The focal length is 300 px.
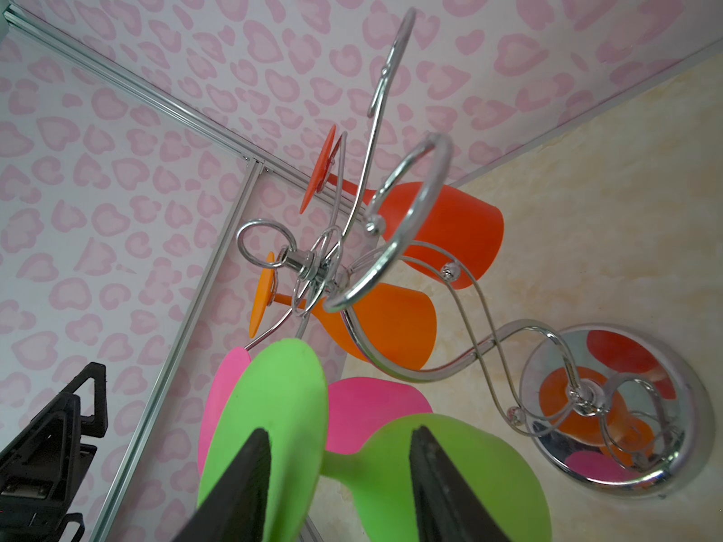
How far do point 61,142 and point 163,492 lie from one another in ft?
2.49

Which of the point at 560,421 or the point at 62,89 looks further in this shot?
the point at 62,89

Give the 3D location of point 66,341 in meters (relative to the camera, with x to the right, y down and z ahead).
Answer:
(-0.618, 0.138, 0.584)

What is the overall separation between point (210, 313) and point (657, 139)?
82.5cm

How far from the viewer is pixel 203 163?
0.75 m

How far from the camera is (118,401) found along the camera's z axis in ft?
2.01

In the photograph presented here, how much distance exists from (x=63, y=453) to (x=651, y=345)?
0.52 metres

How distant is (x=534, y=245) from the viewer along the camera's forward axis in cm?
45.0

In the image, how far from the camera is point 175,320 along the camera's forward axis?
684mm

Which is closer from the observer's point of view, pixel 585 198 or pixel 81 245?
pixel 585 198

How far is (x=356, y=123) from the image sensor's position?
63.2 centimetres

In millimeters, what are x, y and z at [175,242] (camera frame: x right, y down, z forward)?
(-454, -65, 703)

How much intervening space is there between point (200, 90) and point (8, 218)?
46.6cm

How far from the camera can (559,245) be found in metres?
0.42

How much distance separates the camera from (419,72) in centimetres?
50.1

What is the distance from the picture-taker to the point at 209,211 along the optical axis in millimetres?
746

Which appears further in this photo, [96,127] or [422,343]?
[96,127]
